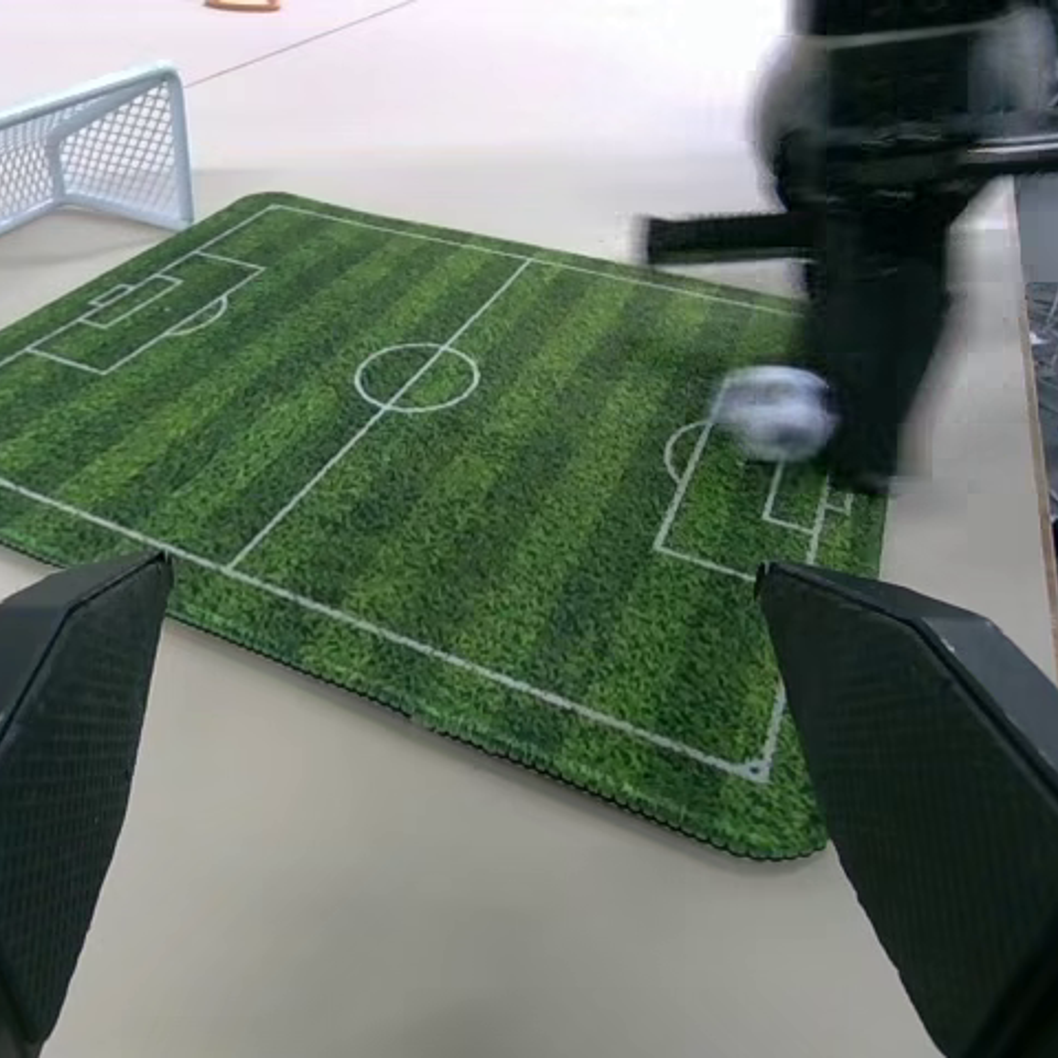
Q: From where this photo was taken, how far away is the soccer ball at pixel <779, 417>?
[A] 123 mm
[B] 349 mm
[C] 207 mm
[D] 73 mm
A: [C] 207 mm
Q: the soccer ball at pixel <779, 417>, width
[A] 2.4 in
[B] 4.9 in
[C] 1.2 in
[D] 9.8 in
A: [C] 1.2 in
